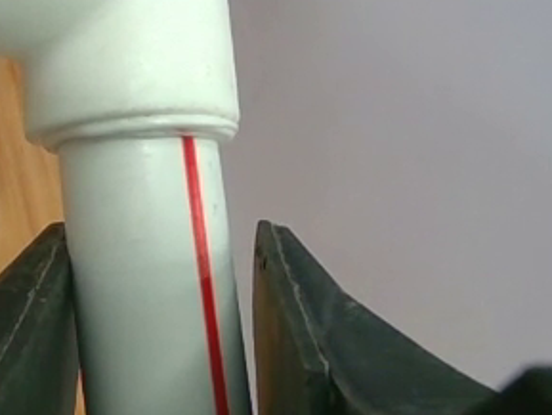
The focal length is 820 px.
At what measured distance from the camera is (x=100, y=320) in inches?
4.52

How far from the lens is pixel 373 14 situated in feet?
1.811

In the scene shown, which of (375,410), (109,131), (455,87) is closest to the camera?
(375,410)

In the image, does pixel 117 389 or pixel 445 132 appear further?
pixel 445 132

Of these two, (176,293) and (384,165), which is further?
(384,165)

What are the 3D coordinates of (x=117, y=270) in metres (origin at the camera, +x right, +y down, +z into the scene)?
(-0.022, 0.009, 0.113)

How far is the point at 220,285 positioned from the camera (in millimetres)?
117

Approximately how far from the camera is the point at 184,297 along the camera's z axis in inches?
4.48

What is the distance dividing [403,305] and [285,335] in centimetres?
49.5

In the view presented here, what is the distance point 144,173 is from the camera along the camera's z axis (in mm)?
113

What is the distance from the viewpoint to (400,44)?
1.794 ft

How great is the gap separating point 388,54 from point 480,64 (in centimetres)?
6.2

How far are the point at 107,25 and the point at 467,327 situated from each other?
48.9cm

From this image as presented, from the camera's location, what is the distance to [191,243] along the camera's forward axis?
11.5cm

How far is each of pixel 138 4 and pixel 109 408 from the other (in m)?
0.056

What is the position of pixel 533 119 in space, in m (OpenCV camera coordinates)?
(0.152, -0.053, 0.511)

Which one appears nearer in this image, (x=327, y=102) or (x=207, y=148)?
(x=207, y=148)

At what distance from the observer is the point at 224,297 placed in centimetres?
11.8

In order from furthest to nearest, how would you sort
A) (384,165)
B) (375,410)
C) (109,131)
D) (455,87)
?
(384,165) → (455,87) → (109,131) → (375,410)

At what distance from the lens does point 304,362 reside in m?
0.089

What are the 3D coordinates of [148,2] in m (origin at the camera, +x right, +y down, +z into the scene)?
(-0.018, -0.029, 0.112)

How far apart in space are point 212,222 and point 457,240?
45.5cm

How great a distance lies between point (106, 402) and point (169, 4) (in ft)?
0.186
